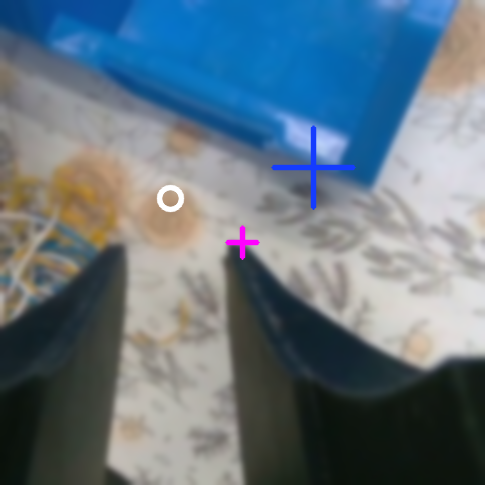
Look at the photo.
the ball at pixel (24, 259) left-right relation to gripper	left
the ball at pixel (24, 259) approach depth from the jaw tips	7.6 cm
